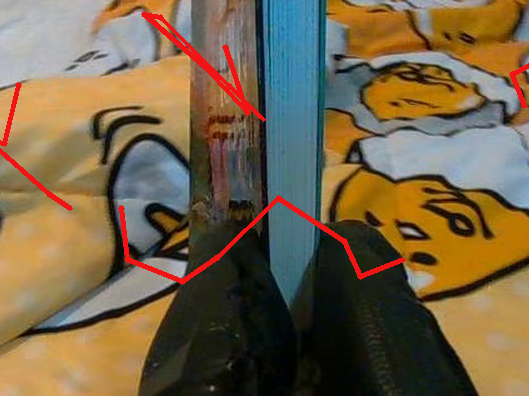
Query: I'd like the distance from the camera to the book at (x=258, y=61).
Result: about 3.0 inches
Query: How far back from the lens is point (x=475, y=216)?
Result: about 13.5 inches
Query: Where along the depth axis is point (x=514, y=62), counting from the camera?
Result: about 22.9 inches
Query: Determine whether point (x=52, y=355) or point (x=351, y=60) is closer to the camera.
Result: point (x=52, y=355)
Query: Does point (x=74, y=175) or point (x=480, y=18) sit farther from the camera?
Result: point (x=480, y=18)
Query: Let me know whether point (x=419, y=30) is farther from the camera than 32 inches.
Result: no
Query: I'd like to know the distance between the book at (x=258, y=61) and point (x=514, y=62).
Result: about 23.5 inches
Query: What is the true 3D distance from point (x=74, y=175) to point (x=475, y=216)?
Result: about 10.4 inches
